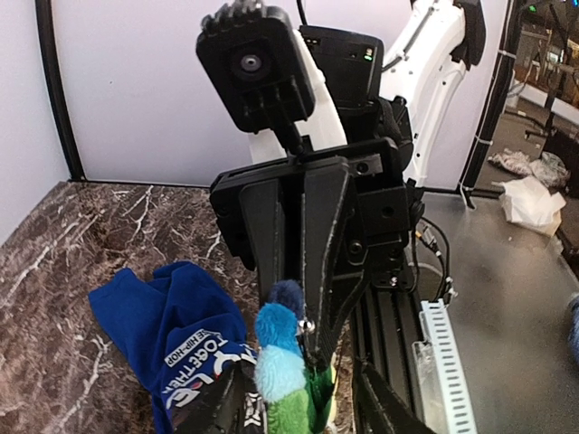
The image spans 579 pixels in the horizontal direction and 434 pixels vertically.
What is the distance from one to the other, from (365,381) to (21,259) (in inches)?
25.74

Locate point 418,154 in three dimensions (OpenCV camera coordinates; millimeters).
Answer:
(184, -84, 397)

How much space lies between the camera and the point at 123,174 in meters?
0.727

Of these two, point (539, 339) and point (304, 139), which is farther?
point (539, 339)

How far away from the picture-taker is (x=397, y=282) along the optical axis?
0.454 metres

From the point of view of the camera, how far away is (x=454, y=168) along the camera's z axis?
2.141ft

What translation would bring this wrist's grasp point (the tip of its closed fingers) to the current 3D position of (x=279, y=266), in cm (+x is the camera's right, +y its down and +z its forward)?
(-0.5, -3.5, 2.1)

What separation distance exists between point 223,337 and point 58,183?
0.645 m

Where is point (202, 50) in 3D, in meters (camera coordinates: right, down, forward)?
(-0.030, -0.059, 0.098)

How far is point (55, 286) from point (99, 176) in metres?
0.411

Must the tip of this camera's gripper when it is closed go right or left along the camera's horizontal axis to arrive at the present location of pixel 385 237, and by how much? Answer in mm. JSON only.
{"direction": "right", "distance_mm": 51}

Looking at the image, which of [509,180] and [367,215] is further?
[509,180]

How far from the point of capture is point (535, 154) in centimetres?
286.5

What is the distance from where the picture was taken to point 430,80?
0.308 meters

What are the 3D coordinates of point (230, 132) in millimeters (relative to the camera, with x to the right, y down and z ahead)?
(-117, -176, 639)

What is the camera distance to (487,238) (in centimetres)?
55.5

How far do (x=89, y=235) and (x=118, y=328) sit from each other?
0.257 meters

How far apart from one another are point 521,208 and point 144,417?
78.8 centimetres

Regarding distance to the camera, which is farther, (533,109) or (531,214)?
(533,109)

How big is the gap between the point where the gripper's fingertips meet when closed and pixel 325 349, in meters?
0.015

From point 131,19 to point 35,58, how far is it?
0.270m

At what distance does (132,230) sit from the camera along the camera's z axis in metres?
0.538

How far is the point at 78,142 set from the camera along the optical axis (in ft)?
2.226

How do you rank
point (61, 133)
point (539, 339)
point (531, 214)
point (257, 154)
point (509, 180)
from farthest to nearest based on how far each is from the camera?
point (509, 180) → point (61, 133) → point (531, 214) → point (539, 339) → point (257, 154)

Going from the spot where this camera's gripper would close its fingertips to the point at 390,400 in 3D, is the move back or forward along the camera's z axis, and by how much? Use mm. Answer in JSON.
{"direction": "back", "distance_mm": 23}

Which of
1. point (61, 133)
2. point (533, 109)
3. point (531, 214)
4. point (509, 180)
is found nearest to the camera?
point (531, 214)

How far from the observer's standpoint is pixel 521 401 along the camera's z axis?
286mm
